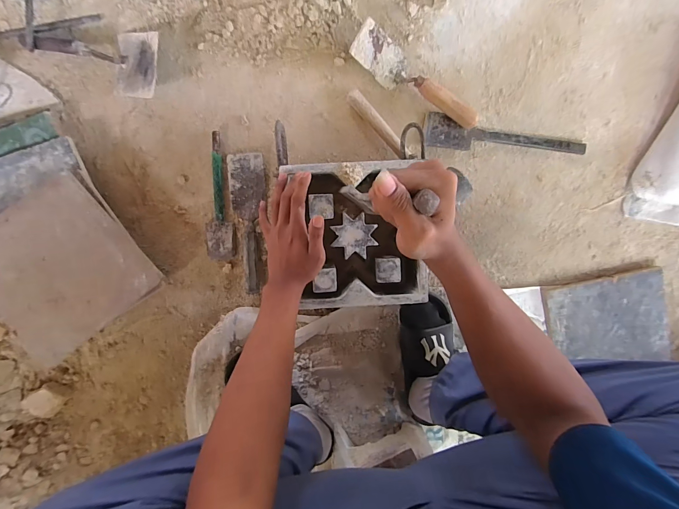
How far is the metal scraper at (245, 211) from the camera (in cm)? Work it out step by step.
Edge pixels: (245, 153), (256, 293)
Actual size ≈ 27.2 cm
Apparent size = √((256 - 245)² + (293 - 153)²) = 140 px
Focal length ≈ 310 px
Distance = focal length · actual size / apparent size = 310 · 27.2 / 140 = 60.2 cm
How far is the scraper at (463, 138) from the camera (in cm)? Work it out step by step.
Edge pixels: (423, 128), (586, 147)
Actual size ≈ 32.2 cm
Apparent size = √((586 - 423)² + (147 - 128)²) = 164 px
Distance = focal length · actual size / apparent size = 310 · 32.2 / 164 = 60.9 cm
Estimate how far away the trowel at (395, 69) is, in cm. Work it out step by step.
Edge pixels: (359, 28), (471, 128)
Actual size ≈ 28.0 cm
Apparent size = √((471 - 359)² + (128 - 28)²) = 150 px
Distance = focal length · actual size / apparent size = 310 · 28.0 / 150 = 57.9 cm
